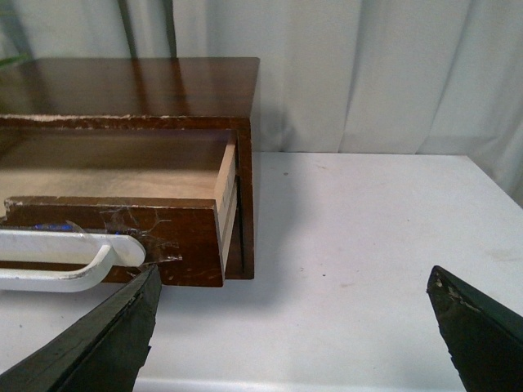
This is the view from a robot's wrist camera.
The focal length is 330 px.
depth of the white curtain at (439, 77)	55 centimeters
